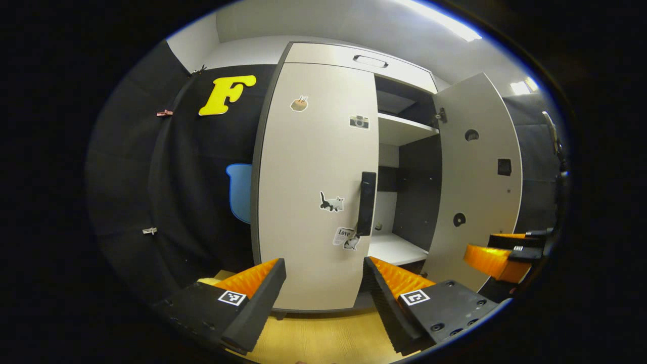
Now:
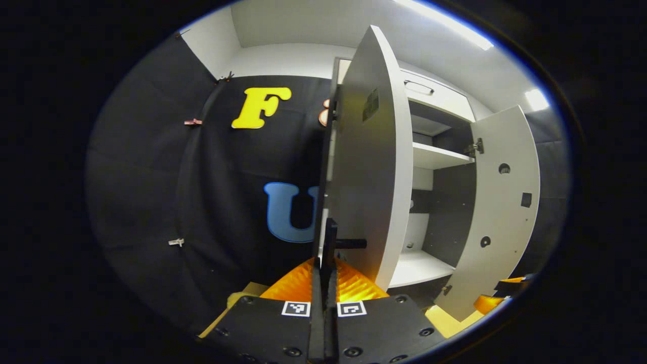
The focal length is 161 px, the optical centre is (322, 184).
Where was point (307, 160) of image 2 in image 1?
hidden
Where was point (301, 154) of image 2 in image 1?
hidden
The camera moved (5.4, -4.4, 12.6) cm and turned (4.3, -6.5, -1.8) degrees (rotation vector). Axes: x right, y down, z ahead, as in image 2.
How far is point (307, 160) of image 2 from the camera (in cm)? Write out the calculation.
In image 1: hidden, so can't triangulate
Depth ≈ 58.9 cm
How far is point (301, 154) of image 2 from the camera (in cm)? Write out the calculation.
In image 1: hidden, so can't triangulate
Depth ≈ 58.8 cm
